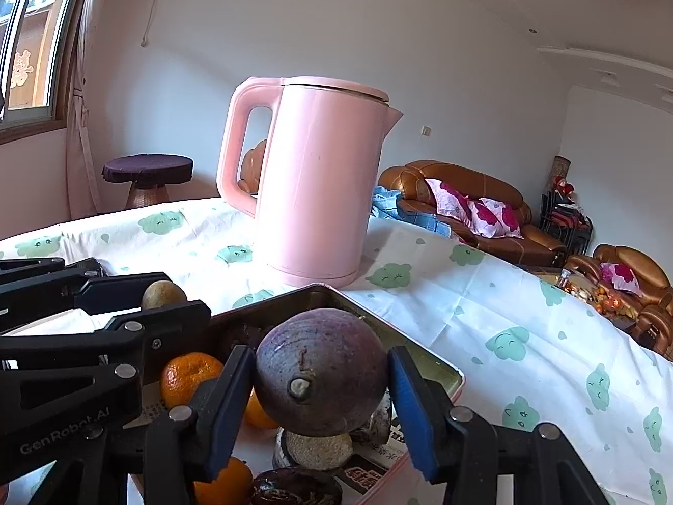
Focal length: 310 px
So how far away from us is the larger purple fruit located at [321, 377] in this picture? Approximately 0.095 m.
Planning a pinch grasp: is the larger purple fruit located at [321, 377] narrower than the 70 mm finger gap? Yes.
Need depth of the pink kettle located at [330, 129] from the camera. Approximately 0.284 m.
